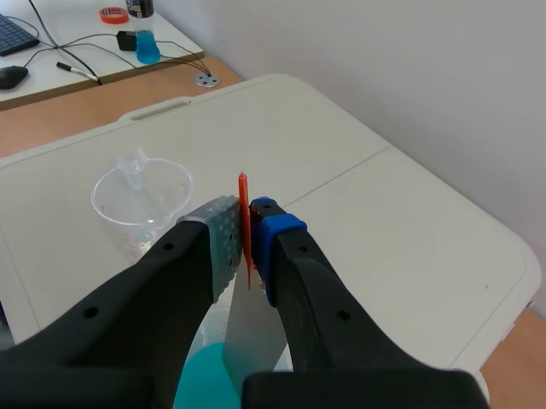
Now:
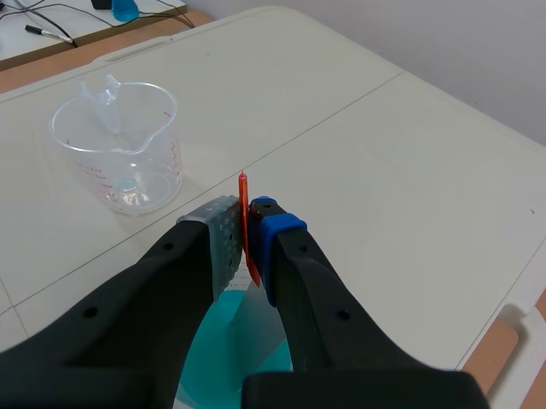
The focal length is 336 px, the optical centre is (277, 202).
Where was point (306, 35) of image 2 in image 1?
[308, 105]
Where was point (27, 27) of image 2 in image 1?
[58, 64]
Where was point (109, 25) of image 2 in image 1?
[132, 66]
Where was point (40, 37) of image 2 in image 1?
[69, 73]
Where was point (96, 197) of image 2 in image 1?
[117, 247]
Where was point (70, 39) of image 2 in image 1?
[96, 78]
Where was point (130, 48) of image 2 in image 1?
[153, 107]
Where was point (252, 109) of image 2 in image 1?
[255, 174]
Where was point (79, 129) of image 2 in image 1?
[112, 196]
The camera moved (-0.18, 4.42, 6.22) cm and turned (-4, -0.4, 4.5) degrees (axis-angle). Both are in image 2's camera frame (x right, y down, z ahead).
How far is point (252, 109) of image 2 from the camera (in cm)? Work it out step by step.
In image 1: (255, 174)
Lens distortion: small
Corrected for the turn = (255, 174) rotated by (4, 0.4, -4.5) degrees = (254, 152)
Shift in y = 152 - 109 = 43 px
Pixels from centre = 152 - 202 = -50 px
Depth = (focal length · move down - pixels from centre · move ahead) / shift = (336 · 4.42 - (-50) · 6.22) / 43 = (1485.12 - (-311)) / 43 = 1796.12 / 43 = 41.8 cm
